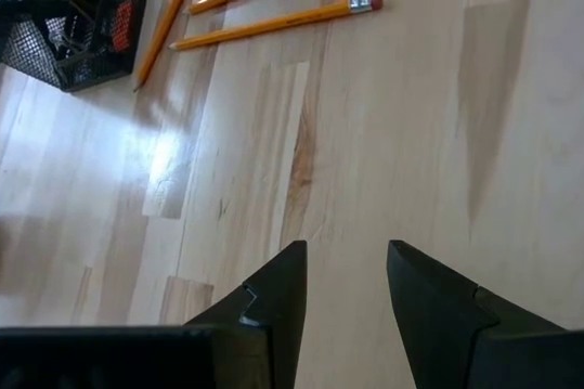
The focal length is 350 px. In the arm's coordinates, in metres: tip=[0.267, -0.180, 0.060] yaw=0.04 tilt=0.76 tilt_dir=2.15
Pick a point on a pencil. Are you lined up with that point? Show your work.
Pencil: at (306, 20)
Spot straight below the gripper: (407, 274)
Gap right in the picture ~ -0.053 m
Gap up in the picture ~ 0.166 m
Picture right, in the arm's axes = (cos(yaw), sin(yaw)) = (cos(0.04), sin(0.04)) = (0.999, 0.040)
Picture up, in the arm's axes = (-sin(yaw), cos(yaw)) = (-0.040, 0.999)
Move = gap right * picture right + gap up * picture up = -0.053 * (0.999, 0.040) + 0.166 * (-0.040, 0.999) = (-0.060, 0.164) m
New position = tip + move = (0.267, -0.180) + (-0.060, 0.164) = (0.207, -0.016) m
Length of the move = sqrt((-0.060)**2 + 0.164**2) = 0.175 m
Lined up (within 0.02 m)? 0.175 >= 0.02, so no
